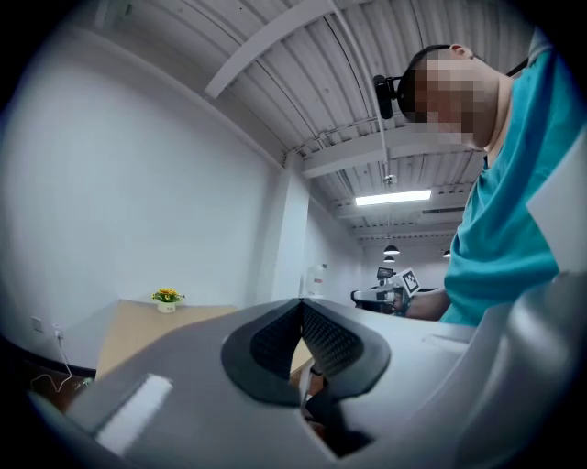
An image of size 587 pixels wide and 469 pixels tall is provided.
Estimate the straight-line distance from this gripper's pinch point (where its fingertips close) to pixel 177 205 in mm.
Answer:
1167

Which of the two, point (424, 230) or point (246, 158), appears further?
point (424, 230)

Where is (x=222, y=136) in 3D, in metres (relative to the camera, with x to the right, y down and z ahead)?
(-0.694, -0.931, 1.086)

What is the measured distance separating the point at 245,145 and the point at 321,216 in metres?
1.914

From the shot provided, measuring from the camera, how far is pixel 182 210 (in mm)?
876

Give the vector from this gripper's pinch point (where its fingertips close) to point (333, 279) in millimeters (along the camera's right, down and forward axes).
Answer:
(909, 1051, 3010)

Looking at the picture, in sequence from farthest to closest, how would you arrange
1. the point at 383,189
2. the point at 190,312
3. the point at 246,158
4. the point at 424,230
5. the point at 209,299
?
the point at 424,230 > the point at 383,189 > the point at 246,158 > the point at 209,299 > the point at 190,312

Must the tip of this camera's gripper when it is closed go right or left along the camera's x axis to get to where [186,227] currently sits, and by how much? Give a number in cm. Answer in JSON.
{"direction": "left", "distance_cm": 83.9}

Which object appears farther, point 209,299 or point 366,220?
point 366,220

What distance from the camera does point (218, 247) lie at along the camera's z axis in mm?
1134

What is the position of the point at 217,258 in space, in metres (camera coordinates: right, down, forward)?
(-0.680, 0.226, 1.127)

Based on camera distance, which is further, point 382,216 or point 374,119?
point 382,216

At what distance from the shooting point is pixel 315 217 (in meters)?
2.591

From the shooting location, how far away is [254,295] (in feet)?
4.630

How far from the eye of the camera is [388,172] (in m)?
1.501

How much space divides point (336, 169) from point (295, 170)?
1.791 ft

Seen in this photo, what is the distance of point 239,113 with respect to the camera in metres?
1.116

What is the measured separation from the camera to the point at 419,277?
358.8 cm

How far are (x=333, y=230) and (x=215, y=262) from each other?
8.710ft

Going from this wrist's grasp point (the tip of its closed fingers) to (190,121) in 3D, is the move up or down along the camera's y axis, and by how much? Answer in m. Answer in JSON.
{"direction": "up", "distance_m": 1.010}

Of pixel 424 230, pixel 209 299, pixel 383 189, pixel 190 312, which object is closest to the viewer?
pixel 190 312

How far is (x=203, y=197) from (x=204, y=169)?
0.248 meters

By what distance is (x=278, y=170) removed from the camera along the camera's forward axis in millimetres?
1780

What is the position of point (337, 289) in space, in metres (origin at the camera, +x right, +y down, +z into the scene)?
(1.108, 1.452, 3.312)

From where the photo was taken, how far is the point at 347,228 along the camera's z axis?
3977 mm

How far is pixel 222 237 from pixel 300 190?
3.844ft

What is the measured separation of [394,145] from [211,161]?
6.110 ft
